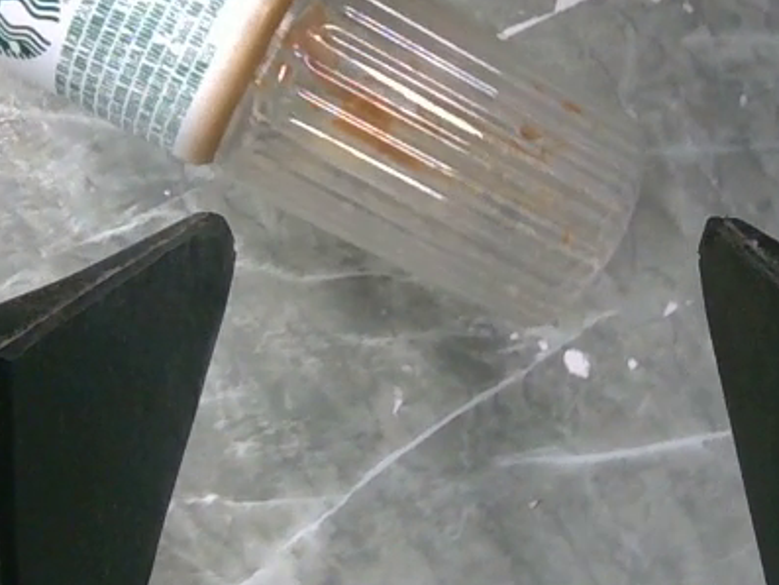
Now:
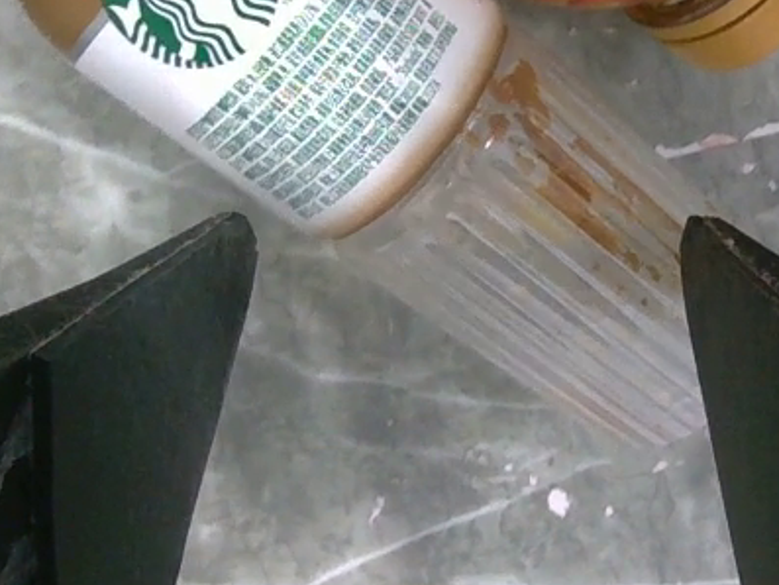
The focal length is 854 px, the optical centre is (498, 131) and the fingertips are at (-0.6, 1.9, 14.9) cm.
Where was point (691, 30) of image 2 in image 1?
out of view
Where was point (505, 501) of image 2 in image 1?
[522, 371]
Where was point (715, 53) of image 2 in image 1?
out of view
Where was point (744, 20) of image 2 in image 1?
out of view
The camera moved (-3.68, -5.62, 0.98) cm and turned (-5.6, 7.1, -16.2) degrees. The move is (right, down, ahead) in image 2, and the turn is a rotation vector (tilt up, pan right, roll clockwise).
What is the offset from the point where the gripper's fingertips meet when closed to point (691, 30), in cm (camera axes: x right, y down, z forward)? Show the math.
In image 1: out of view, so can't triangulate
Depth ≈ 16.4 cm
Right of the camera = (x - centre x) * depth / focal length = (691 - 498) * 16.4 / 854 = 3.7 cm
Down from the camera = (y - centre y) * depth / focal length = (30 - 131) * 16.4 / 854 = -1.9 cm
From the fingertips = (right, down, depth) - fingertips = (3.7, -1.9, 16.4) - (-0.6, 1.9, 14.9) = (4.3, -3.8, 1.5) cm
Between the fingers? no
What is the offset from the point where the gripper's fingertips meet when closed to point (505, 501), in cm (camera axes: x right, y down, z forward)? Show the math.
In image 1: (522, 371)
Lens distortion: small
With the camera's turn undone = (522, 371) rotated by (5.6, -7.1, 16.2) degrees = (362, 268)
Parallax in y = 268 - 501 = -233 px
Pixels from centre = 268 - 131 = 137 px
Depth = (focal length * move down - pixels from centre * move ahead) / parallax = (854 * (-5.62) - 137 * 0.98) / (-233) = (-4799.48 - 134.26) / (-233) = -4933.74 / (-233) = 21.2 cm
Right of the camera = (x - centre x) * depth / focal length = (505 - 498) * 21.2 / 854 = 0.2 cm
Down from the camera = (y - centre y) * depth / focal length = (501 - 131) * 21.2 / 854 = 9.2 cm
From the fingertips = (right, down, depth) - fingertips = (0.2, 9.2, 21.2) - (-0.6, 1.9, 14.9) = (0.8, 7.3, 6.3) cm
Between the fingers? no
